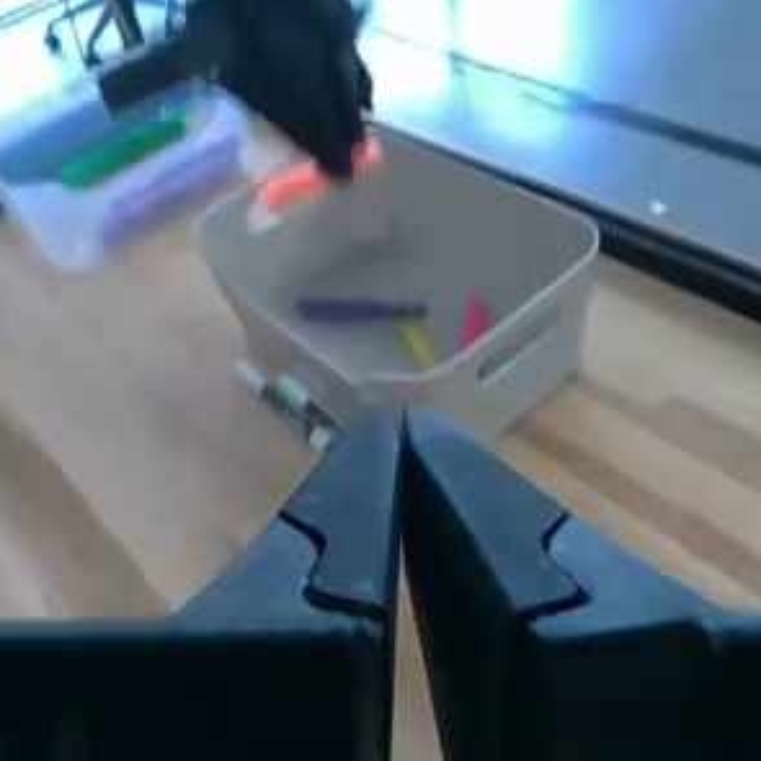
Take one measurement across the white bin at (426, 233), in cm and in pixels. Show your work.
Real span ≈ 21.8 cm
Edge pixels: (213, 209), (577, 363)
Apparent span = √((577 - 213)² + (363 - 209)²) = 395 px
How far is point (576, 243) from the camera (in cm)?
41.9
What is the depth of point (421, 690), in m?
0.34
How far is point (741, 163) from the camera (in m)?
2.02
